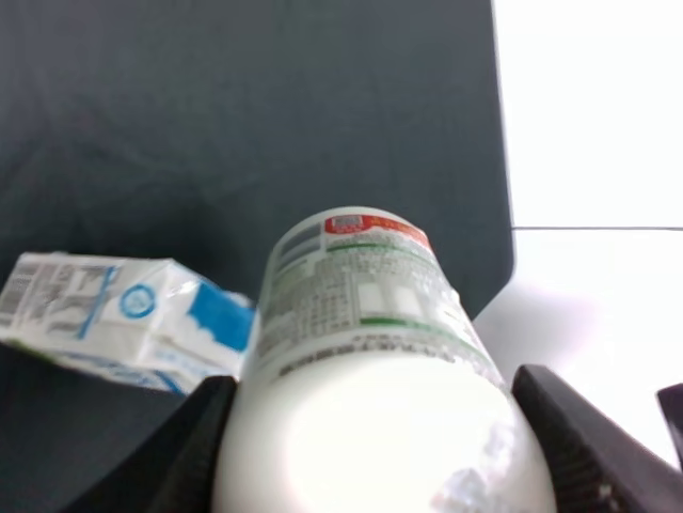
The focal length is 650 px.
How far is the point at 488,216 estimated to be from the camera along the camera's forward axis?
59.4 cm

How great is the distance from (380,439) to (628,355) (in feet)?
1.923

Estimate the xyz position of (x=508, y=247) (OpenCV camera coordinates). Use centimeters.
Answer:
(15.6, -1.3, 63.1)

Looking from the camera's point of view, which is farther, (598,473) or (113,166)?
(113,166)

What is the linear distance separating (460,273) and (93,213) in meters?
0.327

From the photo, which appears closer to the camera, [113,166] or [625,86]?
[113,166]

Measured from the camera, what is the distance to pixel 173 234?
36.1cm

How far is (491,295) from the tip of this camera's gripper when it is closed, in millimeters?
506

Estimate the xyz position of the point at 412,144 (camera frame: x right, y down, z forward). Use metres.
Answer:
(0.050, -0.089, 0.498)

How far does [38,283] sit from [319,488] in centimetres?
23.5

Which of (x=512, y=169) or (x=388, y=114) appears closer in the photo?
(x=388, y=114)

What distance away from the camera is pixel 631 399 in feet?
1.999

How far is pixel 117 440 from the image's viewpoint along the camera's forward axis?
0.341m

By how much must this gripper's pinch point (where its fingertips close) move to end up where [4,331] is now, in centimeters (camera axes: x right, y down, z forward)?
(-14.6, 0.0, 14.9)

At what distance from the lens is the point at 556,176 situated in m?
0.594

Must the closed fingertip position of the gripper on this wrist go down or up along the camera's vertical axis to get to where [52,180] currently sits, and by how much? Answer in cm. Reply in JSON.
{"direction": "up", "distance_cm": 6.8}

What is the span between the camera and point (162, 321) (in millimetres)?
248

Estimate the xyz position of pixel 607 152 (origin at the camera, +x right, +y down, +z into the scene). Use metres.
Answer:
(0.226, -0.094, 0.568)

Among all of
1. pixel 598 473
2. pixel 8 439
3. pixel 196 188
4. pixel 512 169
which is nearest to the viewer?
pixel 598 473

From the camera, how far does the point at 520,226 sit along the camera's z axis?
62.8 centimetres

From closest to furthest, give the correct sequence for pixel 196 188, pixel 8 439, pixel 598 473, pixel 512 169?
pixel 598 473 < pixel 8 439 < pixel 196 188 < pixel 512 169

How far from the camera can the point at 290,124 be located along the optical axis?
42.9cm

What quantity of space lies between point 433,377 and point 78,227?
26.9 centimetres

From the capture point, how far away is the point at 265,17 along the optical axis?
16.12 inches

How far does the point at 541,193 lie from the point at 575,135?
6.1cm

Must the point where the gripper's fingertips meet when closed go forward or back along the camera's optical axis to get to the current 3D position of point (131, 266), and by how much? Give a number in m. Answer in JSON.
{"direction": "forward", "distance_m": 0.140}
